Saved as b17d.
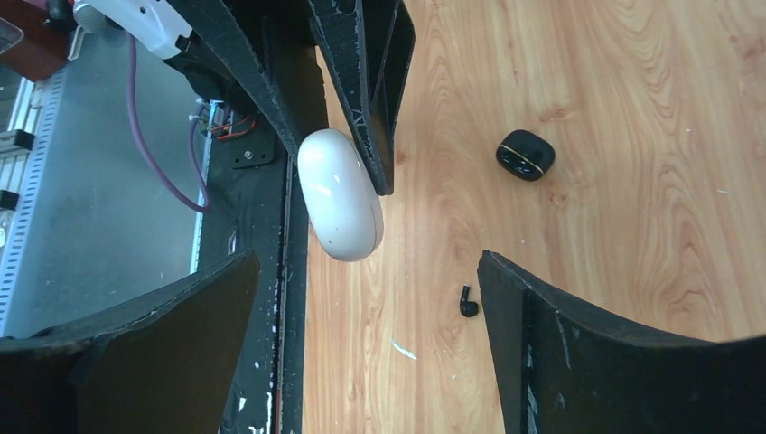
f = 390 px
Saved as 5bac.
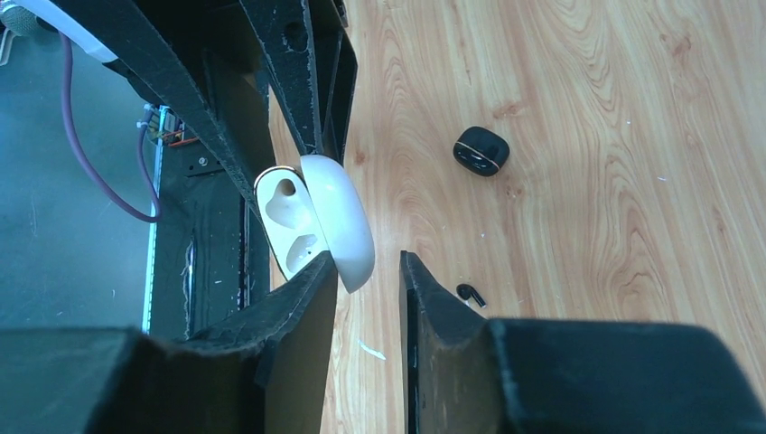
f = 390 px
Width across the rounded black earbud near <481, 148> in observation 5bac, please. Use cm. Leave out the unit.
5.2
